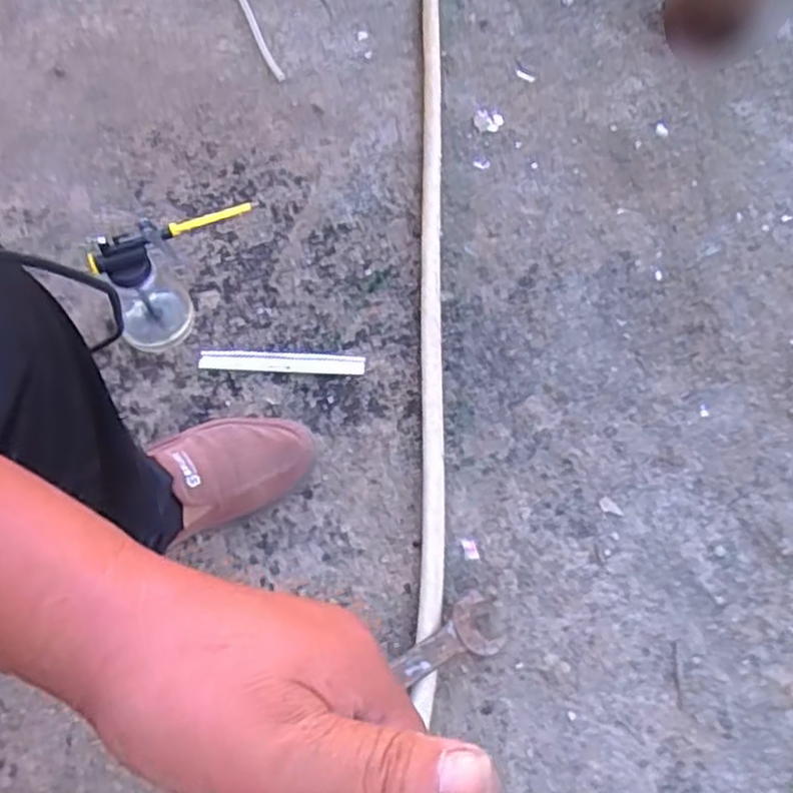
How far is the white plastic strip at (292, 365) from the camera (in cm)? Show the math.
Edges: (198, 359), (365, 366)
True size ≈ 18.2 cm
Size in pixels = √((365 − 198)² + (366 − 359)²) = 167 px
Focal length ≈ 740 px
Depth = focal length × true size ÷ size in pixels = 740 × 18.2 ÷ 167 = 80.6 cm
